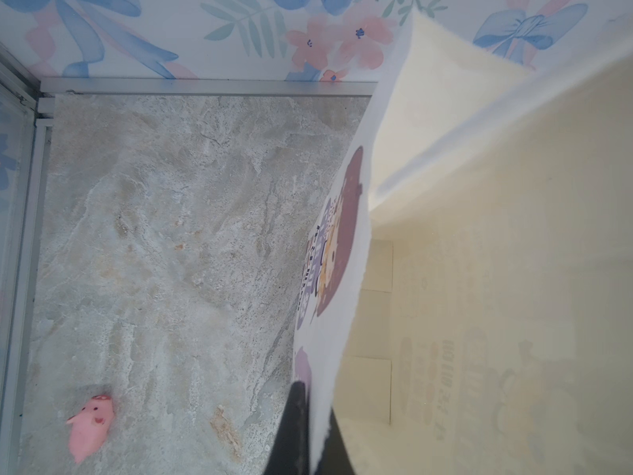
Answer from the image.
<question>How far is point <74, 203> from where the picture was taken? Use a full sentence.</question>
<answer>The z-distance from the camera to point <74, 203> is 0.315 metres.</answer>
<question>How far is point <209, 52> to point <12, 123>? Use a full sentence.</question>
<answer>The distance separating point <209, 52> and point <12, 123> is roughly 0.275 metres.</answer>
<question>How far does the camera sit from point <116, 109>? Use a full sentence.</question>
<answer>Point <116, 109> has a depth from the camera of 0.346 metres.</answer>
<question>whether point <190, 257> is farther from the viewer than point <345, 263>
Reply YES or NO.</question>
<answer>YES.</answer>
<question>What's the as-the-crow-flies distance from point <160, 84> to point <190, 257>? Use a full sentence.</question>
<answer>The segment joining point <160, 84> and point <190, 257> has a length of 0.238 metres.</answer>
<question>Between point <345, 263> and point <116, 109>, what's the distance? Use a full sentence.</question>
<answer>A string stretched from point <345, 263> to point <116, 109> would measure 0.412 metres.</answer>
